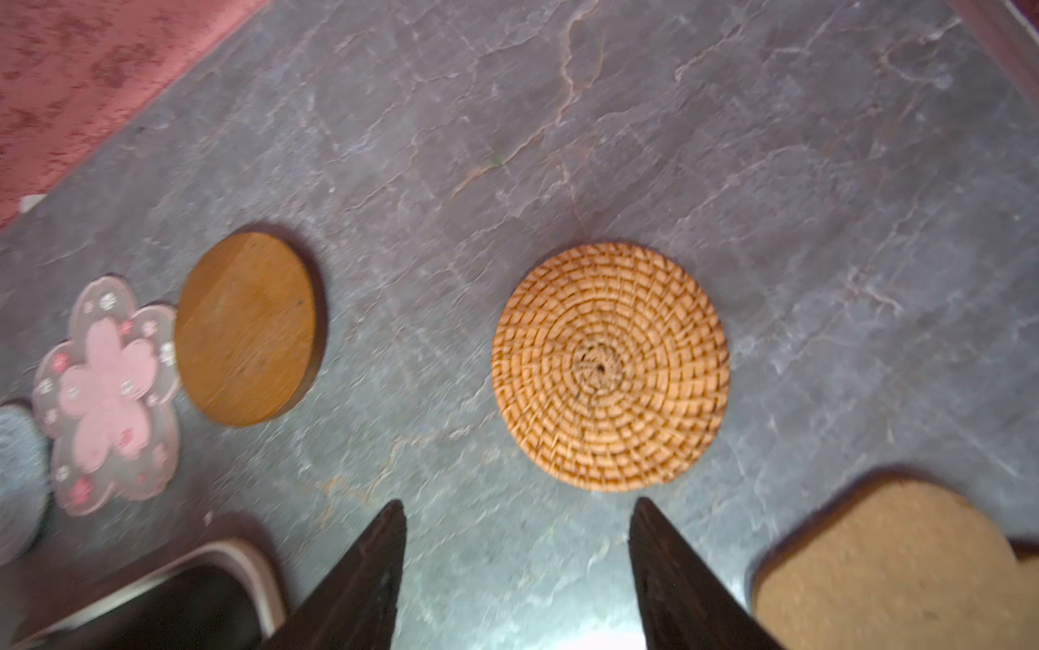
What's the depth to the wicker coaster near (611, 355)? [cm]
The camera is 17.0 centimetres from the wicker coaster near (611, 355).
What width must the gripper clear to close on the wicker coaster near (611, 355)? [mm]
106 millimetres
